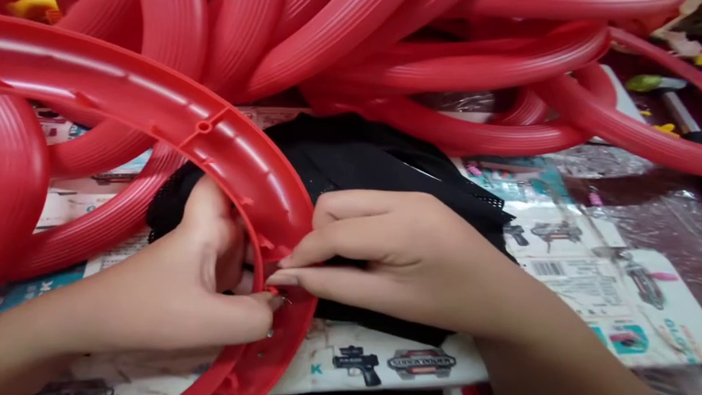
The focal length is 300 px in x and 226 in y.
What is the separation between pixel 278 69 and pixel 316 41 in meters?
0.033

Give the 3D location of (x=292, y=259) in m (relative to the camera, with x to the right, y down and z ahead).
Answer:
(-0.029, 0.040, 0.147)

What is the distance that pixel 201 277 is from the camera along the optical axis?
0.124 metres

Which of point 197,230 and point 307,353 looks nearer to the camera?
point 197,230

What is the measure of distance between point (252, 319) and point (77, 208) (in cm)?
20.6

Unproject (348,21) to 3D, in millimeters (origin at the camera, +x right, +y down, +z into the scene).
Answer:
(0, -137, 168)

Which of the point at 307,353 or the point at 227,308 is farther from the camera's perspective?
the point at 307,353

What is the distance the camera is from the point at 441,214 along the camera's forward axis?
5.41 inches

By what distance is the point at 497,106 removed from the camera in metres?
0.383

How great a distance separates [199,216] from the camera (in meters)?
0.131

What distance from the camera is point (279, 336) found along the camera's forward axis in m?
0.172

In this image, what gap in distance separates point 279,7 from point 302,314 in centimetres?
24.8

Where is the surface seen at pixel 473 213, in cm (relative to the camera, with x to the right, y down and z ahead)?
(9.4, 1.5, 27.7)

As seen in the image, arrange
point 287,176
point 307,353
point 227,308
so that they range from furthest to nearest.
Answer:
point 307,353
point 287,176
point 227,308

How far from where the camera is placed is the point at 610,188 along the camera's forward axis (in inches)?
14.69

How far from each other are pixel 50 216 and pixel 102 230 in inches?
2.45

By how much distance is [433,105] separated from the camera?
14.17 inches

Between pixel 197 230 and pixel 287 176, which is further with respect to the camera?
pixel 287 176

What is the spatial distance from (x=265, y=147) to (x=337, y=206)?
0.052 meters

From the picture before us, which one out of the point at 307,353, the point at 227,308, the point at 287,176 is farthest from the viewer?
the point at 307,353

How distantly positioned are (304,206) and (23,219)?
0.197 metres

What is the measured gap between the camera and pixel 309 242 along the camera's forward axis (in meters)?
0.137

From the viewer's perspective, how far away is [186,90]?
0.114 m
